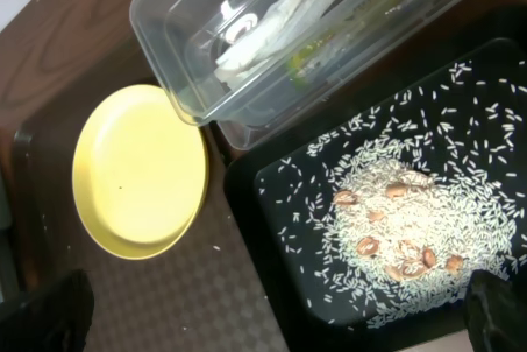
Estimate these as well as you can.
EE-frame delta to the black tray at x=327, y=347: 4.5 cm right, 20.3 cm down and 15.4 cm forward.
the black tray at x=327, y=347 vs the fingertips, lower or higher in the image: Lower.
